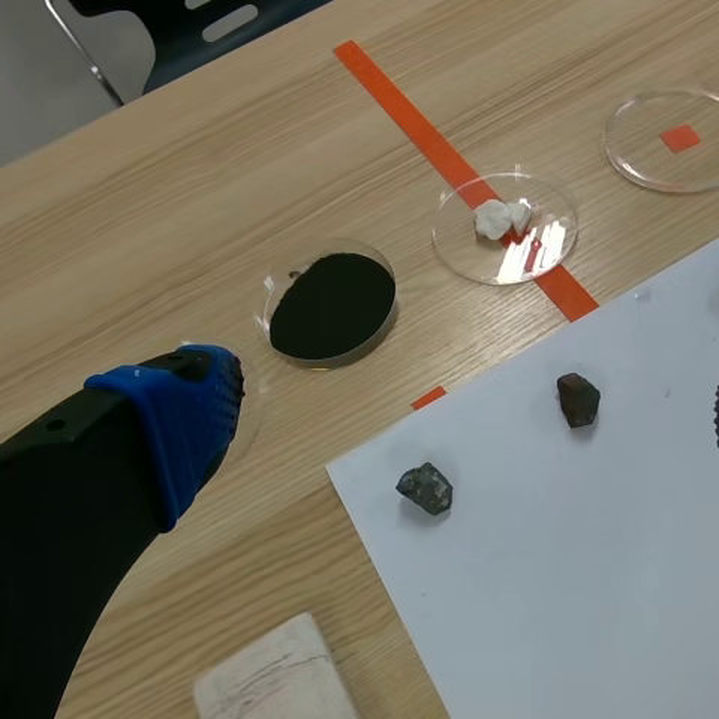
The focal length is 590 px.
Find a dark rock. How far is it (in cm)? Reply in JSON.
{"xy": [423, 486], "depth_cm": 28.2}
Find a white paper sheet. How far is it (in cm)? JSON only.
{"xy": [598, 577], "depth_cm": 26.9}
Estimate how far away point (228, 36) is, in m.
1.026
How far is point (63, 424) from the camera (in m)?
0.079
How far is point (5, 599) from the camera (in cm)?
6.3
